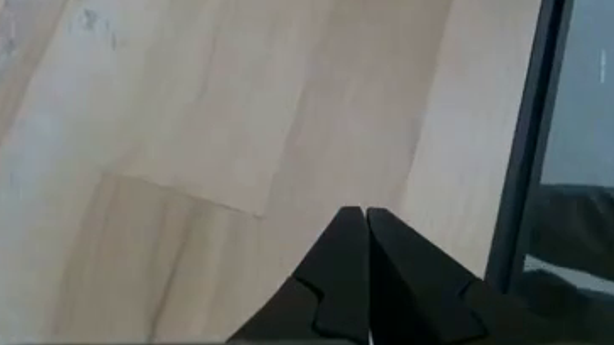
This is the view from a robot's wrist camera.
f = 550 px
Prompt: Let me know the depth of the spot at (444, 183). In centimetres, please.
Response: 19.6cm.

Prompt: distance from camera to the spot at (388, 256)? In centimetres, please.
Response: 8.4cm.

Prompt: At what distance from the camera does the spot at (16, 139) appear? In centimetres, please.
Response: 13.0cm.

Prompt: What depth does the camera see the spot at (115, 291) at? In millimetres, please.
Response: 141mm.

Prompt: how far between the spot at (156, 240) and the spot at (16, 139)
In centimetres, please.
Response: 4.3cm.

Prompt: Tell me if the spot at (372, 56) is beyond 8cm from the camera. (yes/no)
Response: Yes.

